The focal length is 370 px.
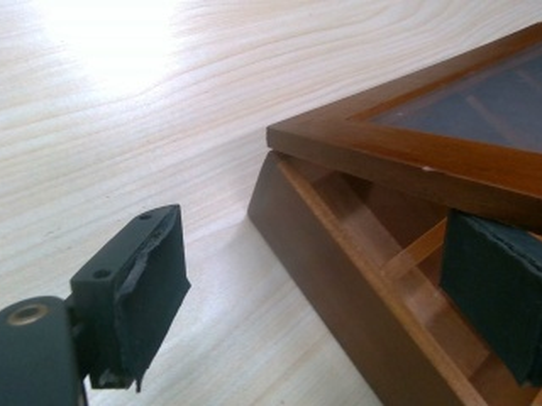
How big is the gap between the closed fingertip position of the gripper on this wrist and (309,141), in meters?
0.033

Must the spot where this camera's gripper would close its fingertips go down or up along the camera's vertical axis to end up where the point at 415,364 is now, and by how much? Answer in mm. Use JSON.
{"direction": "down", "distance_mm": 51}

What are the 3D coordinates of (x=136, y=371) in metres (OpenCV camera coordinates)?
(-0.027, 0.033, 0.073)

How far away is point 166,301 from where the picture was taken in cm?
8.8

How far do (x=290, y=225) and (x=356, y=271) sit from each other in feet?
0.137

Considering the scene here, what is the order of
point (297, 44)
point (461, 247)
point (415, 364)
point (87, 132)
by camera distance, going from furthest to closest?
1. point (297, 44)
2. point (87, 132)
3. point (415, 364)
4. point (461, 247)

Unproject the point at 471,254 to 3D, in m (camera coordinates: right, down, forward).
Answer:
(0.045, 0.012, 0.082)

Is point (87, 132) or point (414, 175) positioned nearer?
point (414, 175)

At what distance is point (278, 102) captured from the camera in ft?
0.801

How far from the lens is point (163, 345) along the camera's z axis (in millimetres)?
154

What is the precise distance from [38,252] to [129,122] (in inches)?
3.33

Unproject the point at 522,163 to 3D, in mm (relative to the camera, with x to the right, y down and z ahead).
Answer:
(59, -9, 85)

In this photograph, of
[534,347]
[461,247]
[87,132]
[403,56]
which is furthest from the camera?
[403,56]

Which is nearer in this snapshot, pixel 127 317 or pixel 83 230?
pixel 127 317

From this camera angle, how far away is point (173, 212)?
0.096 metres

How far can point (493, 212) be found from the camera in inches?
3.10

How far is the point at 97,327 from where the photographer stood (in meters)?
0.068

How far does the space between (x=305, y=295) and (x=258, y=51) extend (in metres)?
0.180

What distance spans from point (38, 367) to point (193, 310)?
11.4cm

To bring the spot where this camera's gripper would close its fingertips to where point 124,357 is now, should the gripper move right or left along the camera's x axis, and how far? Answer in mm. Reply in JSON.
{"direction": "left", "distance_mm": 39}

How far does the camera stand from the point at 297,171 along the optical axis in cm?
15.6

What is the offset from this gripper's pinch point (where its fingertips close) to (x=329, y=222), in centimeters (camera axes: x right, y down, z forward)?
(1.0, 0.0, 2.5)

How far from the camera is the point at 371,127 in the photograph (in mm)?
130

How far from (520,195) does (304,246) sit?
9.8cm

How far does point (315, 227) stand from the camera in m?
0.144

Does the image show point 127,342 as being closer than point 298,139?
Yes

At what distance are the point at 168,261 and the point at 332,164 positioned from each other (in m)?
0.060
